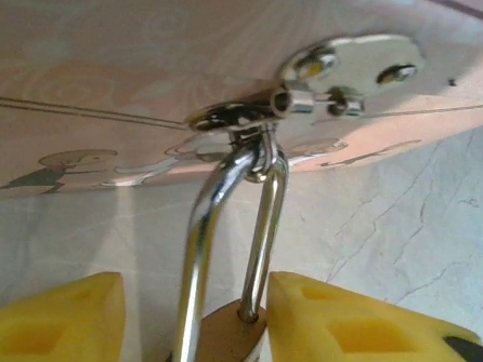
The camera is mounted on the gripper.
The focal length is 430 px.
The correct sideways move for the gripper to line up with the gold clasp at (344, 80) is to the right.
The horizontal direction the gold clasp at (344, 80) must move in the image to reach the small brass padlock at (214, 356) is left.
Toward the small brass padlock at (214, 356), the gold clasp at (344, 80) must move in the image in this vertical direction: down.
